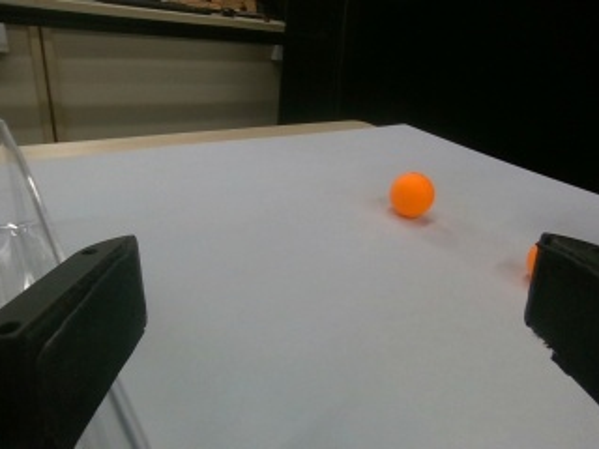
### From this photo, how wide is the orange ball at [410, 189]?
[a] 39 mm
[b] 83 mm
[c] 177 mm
[a] 39 mm

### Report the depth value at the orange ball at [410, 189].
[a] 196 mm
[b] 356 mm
[b] 356 mm

